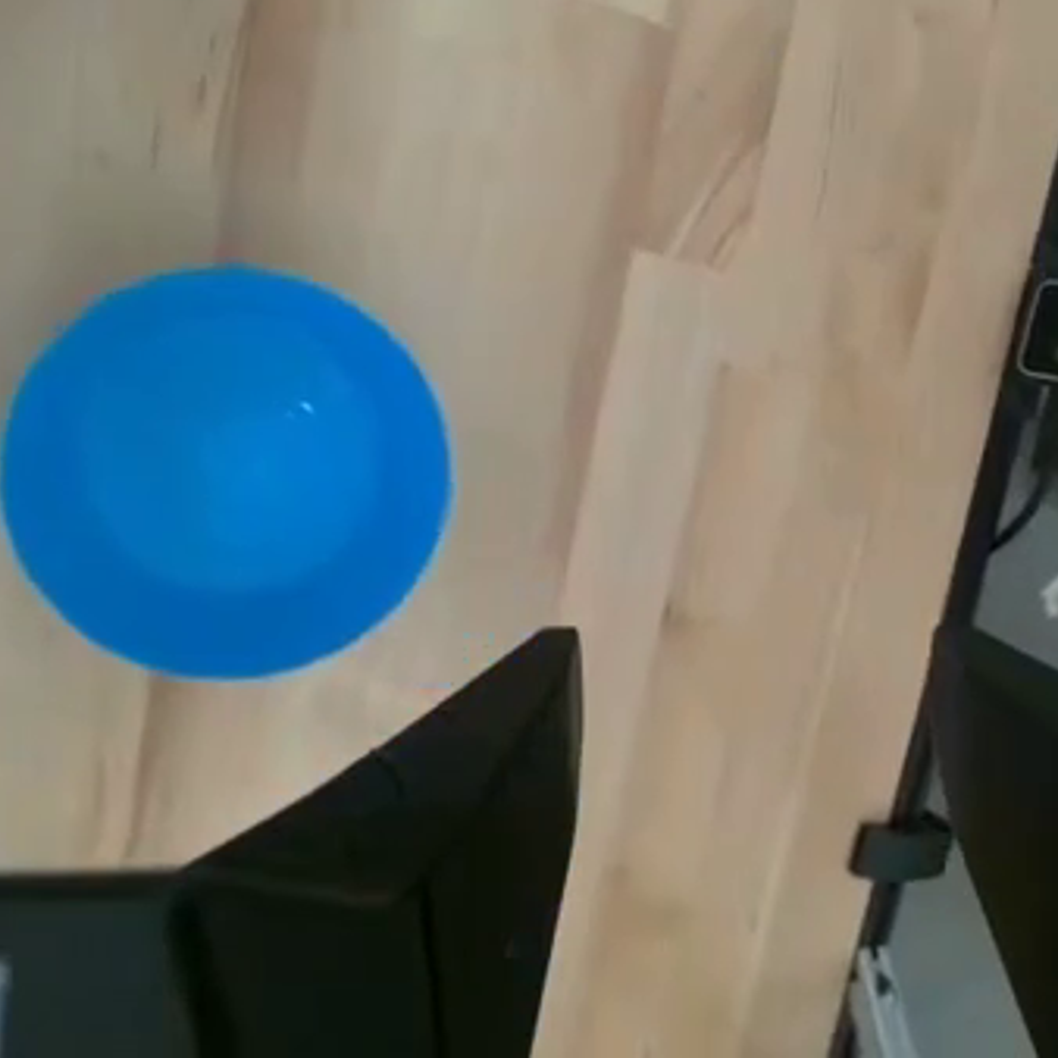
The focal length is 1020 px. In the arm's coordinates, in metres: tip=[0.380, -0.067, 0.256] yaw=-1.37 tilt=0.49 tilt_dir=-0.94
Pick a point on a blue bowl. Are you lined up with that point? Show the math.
Blue bowl: at (220, 483)
Going straight down, the gripper lands at: (366, 457)
Offset right in the image ≈ -0.046 m
Offset up in the image ≈ -0.006 m
Image right, in the arm's axes = (cos(yaw), sin(yaw)) = (cos(-1.37), sin(-1.37)) = (0.199, -0.980)
Image up, in the arm's axes = (-sin(yaw), cos(yaw)) = (0.980, 0.199)
Move = offset right * image right + offset up * image up = -0.046 * (0.199, -0.980) + (-0.006) * (0.980, 0.199) = (-0.015, 0.044) m
Target = tip + move = (0.380, -0.067) + (-0.015, 0.044) = (0.365, -0.023) m
Distance to move = sqrt((-0.015)^2 + 0.044^2) = 0.046 m
Lined up (within 0.02 m)? 0.046 >= 0.02, so no
